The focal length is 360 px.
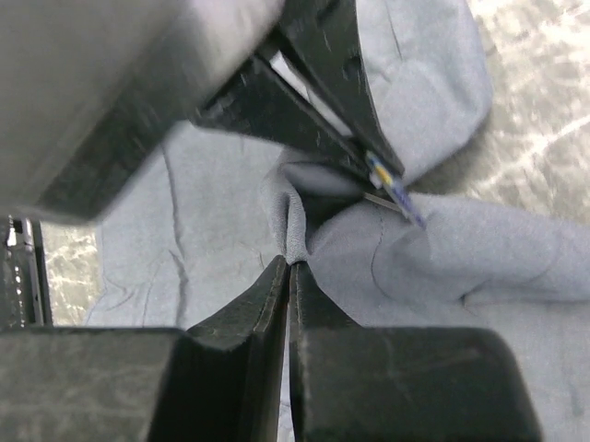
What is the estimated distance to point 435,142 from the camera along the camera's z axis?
19.9cm

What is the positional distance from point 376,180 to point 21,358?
0.471 ft

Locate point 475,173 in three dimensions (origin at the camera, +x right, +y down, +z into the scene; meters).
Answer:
(0.121, -0.032, 0.252)

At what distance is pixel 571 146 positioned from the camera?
0.235m

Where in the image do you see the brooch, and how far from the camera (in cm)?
[395,186], 15.0 cm

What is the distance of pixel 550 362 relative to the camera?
221mm

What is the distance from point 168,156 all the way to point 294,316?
0.944ft

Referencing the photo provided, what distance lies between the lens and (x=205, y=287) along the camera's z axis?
0.302 meters

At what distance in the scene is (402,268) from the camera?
18.4 cm

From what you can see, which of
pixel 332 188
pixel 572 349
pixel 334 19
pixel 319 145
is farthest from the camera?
pixel 572 349

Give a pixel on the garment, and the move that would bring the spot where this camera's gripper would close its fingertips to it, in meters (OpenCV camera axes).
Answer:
[184, 229], offset (-0.098, -0.009, 0.170)

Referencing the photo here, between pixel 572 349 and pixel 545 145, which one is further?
pixel 545 145

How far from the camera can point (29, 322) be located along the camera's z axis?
1.221ft

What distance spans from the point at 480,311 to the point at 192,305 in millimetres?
217

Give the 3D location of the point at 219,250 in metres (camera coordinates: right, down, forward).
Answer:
(-0.069, 0.027, 0.305)

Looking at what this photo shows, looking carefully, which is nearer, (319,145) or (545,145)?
(319,145)

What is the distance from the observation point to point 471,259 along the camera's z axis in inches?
7.00

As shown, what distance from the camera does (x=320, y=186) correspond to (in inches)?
6.25

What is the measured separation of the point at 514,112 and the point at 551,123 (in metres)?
0.024
